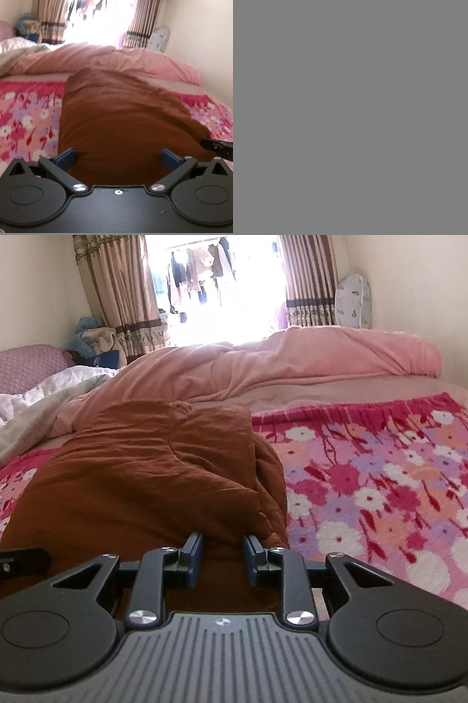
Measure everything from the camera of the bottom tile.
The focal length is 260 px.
Of the two, the point at 184,285 and the white duvet at 23,415, which one is farther back?
(A) the white duvet at 23,415
(B) the point at 184,285
Answer: B
Of the two, the pink flowered blanket at 401,486 and the point at 316,266, which one is farther back?
(A) the point at 316,266
(B) the pink flowered blanket at 401,486
Answer: A
Of the two, the point at 345,507 and the point at 238,357, which one is farther back?
(A) the point at 238,357
(B) the point at 345,507
Answer: A
Of the two, the point at 124,480 and the point at 138,330, which one is farther back?
(A) the point at 138,330
(B) the point at 124,480
Answer: A
Tell me if the point at 382,342 is nearer to the camera than 50 centimetres.
(A) No
(B) Yes
Answer: A
Distance from the pink flowered blanket at 401,486 to the white duvet at 23,415?
(A) 104 centimetres
(B) 255 centimetres
(C) 67 centimetres
(D) 163 centimetres
Answer: A
The point at 345,507 from the point at 316,266, distance?
(A) 2031 centimetres
(B) 1005 centimetres
(C) 497 centimetres
(D) 246 centimetres
Answer: D
